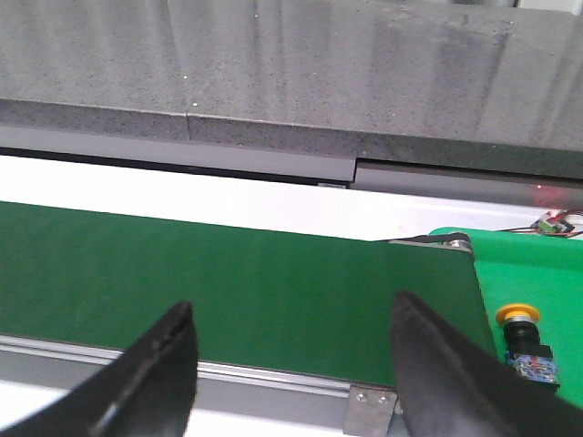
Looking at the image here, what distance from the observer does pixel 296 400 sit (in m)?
0.367

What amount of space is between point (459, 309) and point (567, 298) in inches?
6.91

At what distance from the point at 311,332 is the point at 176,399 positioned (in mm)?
265

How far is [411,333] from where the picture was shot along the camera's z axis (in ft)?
0.321

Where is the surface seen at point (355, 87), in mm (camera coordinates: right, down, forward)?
(87, -173, 639)

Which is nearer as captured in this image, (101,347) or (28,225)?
(101,347)

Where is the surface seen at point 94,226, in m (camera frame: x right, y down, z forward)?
(-0.197, 0.017, 0.441)

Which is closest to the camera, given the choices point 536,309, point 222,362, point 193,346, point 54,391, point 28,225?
point 193,346

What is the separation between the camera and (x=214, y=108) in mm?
578

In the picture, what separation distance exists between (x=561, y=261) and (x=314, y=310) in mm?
301

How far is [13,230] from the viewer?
17.11 inches

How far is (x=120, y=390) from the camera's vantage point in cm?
7.4

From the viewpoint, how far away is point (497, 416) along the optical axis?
2.52 inches

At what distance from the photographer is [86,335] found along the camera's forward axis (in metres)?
0.348

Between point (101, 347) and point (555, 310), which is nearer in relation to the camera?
point (101, 347)

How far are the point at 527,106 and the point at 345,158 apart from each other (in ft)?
0.842

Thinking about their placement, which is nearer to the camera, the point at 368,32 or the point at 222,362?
the point at 222,362

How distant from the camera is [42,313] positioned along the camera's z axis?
363 millimetres

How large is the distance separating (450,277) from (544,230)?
20.9 cm

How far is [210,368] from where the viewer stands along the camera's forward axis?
1.101ft

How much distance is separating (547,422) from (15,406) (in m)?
0.435

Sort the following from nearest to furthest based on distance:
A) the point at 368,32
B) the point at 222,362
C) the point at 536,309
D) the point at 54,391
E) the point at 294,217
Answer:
1. the point at 222,362
2. the point at 54,391
3. the point at 536,309
4. the point at 294,217
5. the point at 368,32

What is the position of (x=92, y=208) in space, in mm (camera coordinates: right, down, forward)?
(-255, -1, 564)
